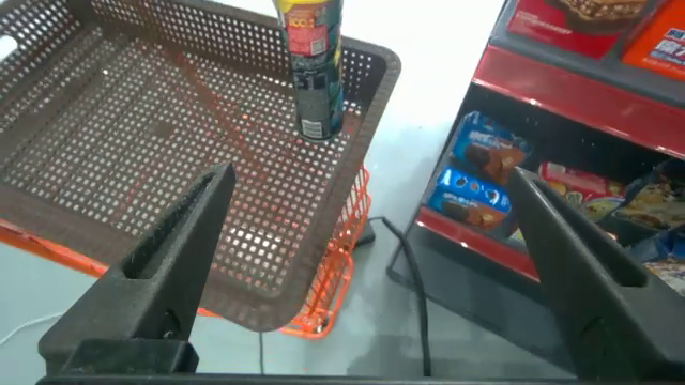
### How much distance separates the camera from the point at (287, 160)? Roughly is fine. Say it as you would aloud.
four hundred thirty millimetres

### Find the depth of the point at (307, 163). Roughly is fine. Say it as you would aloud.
four hundred twenty-eight millimetres

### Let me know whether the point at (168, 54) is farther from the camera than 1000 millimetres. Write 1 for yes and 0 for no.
0

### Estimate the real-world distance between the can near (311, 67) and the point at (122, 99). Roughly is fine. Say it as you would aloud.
three hundred five millimetres

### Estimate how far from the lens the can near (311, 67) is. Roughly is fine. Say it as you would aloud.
three hundred thirty-one millimetres

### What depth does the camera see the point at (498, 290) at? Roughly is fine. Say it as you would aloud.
one thousand forty-three millimetres

